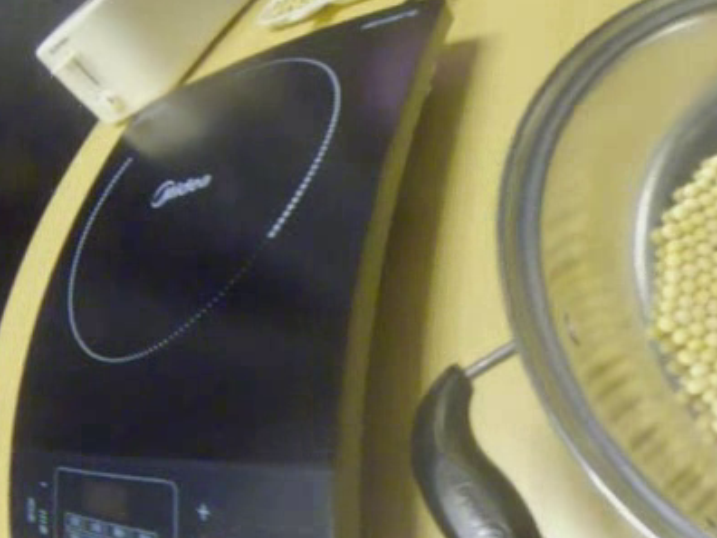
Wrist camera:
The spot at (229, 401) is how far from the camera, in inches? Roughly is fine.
9 in
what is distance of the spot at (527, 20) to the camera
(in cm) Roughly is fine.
34 cm
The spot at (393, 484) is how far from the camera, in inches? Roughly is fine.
9 in
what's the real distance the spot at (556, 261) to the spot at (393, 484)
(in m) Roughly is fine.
0.12 m
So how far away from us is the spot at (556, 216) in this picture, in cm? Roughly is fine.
18 cm
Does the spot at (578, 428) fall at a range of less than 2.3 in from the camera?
no
